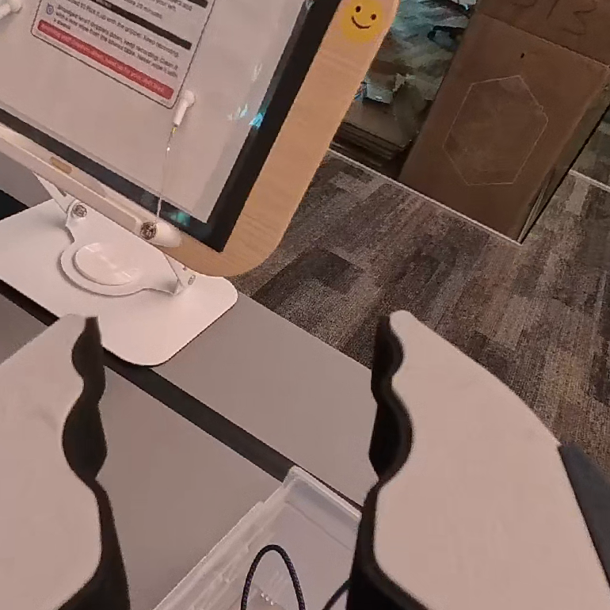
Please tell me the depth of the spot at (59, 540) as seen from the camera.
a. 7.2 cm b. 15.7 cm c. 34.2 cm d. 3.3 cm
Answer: a.
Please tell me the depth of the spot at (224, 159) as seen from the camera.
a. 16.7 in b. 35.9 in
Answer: a.
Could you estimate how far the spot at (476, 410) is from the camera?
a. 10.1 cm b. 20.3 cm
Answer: a.
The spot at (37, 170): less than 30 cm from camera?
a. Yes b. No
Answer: b.
